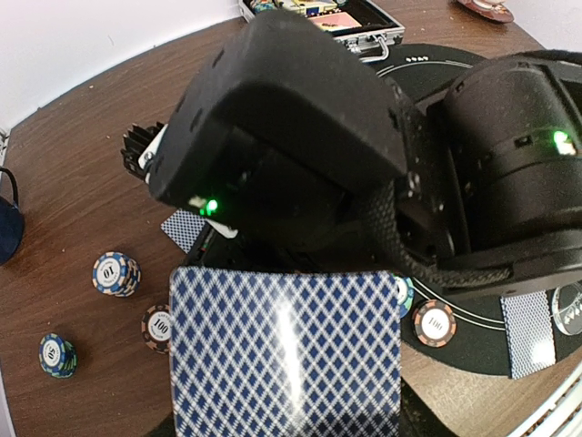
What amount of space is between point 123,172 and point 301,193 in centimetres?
32.4

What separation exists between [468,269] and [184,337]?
3.39 inches

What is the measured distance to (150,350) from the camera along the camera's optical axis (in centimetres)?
24.4

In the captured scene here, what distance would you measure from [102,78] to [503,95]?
56.2cm

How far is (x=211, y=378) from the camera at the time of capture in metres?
0.066

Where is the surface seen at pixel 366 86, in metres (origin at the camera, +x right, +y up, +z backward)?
(0.020, 0.041, -0.082)

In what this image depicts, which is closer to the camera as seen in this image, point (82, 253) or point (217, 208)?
point (217, 208)

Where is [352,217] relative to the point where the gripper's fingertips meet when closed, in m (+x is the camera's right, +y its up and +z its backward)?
(0.016, 0.056, -0.001)

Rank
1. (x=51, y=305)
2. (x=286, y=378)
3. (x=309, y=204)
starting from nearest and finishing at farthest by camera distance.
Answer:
(x=286, y=378), (x=309, y=204), (x=51, y=305)

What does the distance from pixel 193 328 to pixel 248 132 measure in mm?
49

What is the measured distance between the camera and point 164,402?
0.738 feet

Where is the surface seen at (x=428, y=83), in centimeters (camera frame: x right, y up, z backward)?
(18.2, 20.2, -37.1)

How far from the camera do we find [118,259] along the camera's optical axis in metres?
0.251

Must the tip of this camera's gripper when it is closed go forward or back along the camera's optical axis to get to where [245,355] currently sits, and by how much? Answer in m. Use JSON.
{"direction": "back", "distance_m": 0.024}

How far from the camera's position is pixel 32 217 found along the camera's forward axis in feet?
0.998

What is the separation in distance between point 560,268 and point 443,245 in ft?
0.132

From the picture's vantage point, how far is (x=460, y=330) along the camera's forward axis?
9.55 inches

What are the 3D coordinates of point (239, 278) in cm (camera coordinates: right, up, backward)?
(-1.5, -1.2, -7.4)

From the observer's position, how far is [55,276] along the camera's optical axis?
27.2 cm

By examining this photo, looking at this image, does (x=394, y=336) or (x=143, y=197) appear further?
(x=143, y=197)

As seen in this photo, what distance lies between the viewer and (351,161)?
3.02 inches

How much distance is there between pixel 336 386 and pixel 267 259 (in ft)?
0.356

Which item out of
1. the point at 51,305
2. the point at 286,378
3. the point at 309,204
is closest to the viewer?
the point at 286,378

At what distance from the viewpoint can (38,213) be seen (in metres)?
0.306

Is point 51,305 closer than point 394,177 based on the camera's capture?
No

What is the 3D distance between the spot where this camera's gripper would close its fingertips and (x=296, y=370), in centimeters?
2.9

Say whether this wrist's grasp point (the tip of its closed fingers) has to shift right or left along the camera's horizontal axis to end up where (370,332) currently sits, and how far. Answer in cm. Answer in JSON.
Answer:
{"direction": "right", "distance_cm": 1.7}
